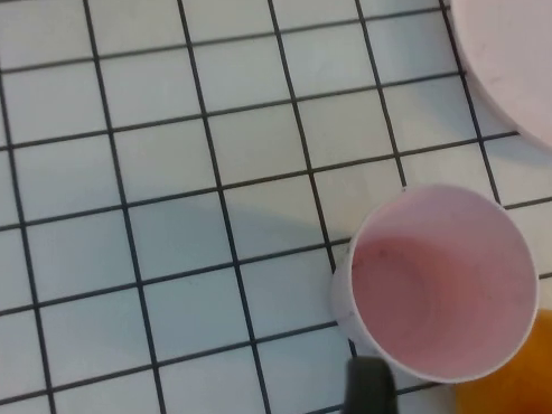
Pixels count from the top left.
How far is the surface at <318, 22> from where the picture was taken?
Options: 41.2 cm | 86.2 cm
Answer: 41.2 cm
So how far away from us is the cup at <441, 297> in this picture?
Options: 35.4 cm | 22.1 cm
Answer: 35.4 cm
Any idea how far the surface at <544, 122> is from the cup at <441, 297>?
Options: 12.6 cm | 8.9 cm
Answer: 12.6 cm
please estimate depth for the surface at <140, 238>
Options: 99.0 cm | 60.3 cm | 36.7 cm | 162.5 cm
Answer: 36.7 cm
How far off is the surface at <390, 326> from whoever took this picture?
Options: 56.4 cm | 88.8 cm | 139.6 cm | 35.9 cm
Answer: 35.9 cm
What's the camera's distance to the surface at <549, 7>?
Options: 41.7 cm | 69.0 cm
Answer: 41.7 cm
Depth of the surface at <180, 282> from the viewer?
Options: 36.3 cm | 53.3 cm
Answer: 36.3 cm
For this image, determine the depth of the surface at <544, 122>.
Options: 59.8 cm | 39.7 cm
Answer: 39.7 cm
